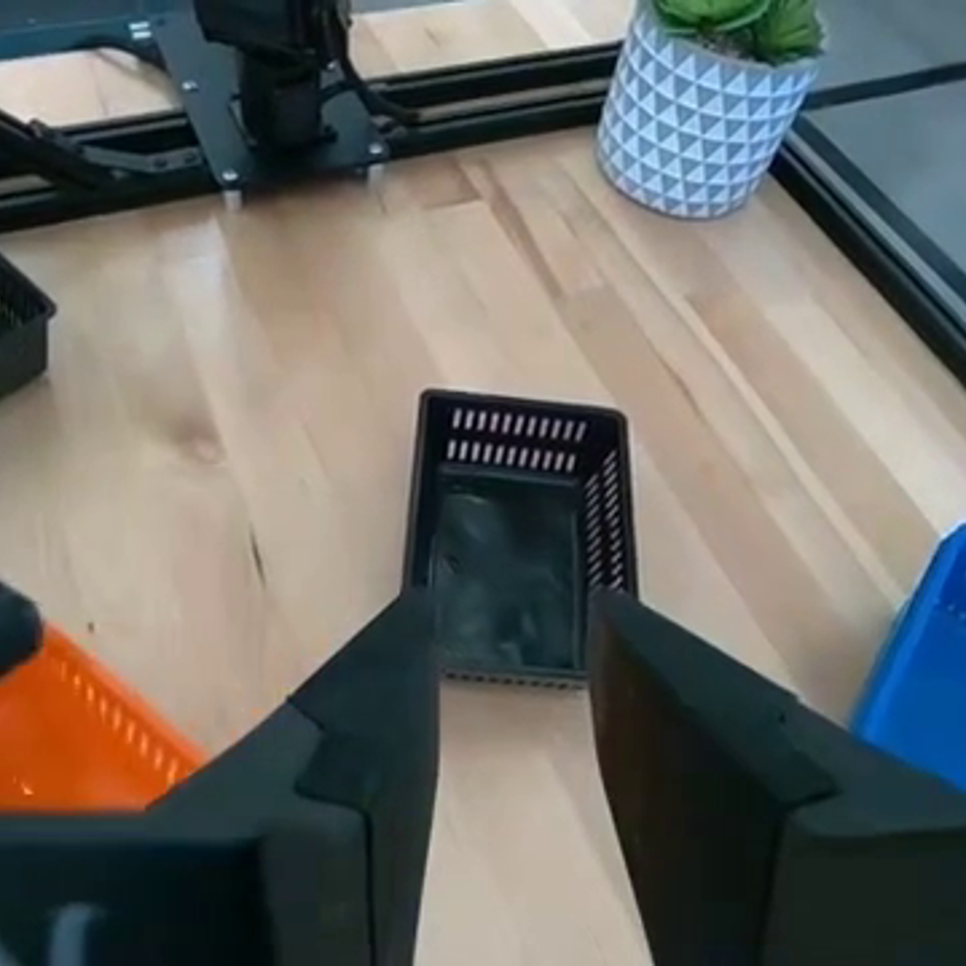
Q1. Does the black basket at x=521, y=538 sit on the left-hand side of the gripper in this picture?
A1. no

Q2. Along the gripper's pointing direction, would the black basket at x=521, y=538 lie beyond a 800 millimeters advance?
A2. no

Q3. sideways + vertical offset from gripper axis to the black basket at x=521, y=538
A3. 36 millimeters right; 141 millimeters down

